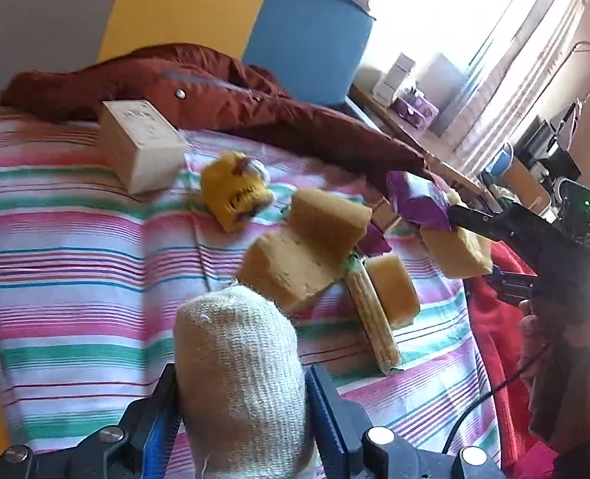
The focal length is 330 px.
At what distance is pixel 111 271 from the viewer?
0.676 ft

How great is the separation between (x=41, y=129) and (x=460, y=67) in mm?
1764

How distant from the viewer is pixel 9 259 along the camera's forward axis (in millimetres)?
164

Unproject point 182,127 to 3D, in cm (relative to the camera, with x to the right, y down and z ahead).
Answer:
(-13.3, -14.3, 37.4)

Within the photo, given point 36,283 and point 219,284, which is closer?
point 36,283

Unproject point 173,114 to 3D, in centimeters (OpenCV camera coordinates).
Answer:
(-13.7, -15.2, 35.1)

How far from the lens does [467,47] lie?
52.20 inches

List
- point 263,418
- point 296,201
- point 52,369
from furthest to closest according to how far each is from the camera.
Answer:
point 296,201
point 52,369
point 263,418

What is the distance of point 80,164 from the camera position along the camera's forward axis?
259mm

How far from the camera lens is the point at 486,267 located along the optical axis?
269mm

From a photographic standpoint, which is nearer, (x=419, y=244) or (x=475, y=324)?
(x=475, y=324)

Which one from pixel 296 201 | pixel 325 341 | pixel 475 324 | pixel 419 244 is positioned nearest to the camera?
pixel 325 341

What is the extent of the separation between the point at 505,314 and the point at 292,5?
903 millimetres

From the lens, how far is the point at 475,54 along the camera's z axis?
1360mm

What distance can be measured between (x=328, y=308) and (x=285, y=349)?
19.6 centimetres

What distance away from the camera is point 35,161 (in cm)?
23.4

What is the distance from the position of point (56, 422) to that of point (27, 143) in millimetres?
277

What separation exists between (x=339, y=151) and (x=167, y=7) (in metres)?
0.614

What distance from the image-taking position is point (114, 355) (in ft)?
0.552

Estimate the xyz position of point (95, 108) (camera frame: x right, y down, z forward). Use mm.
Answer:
(-208, -153, 292)

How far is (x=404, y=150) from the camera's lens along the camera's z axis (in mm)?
490

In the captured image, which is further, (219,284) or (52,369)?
(219,284)

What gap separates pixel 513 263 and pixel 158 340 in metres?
0.514
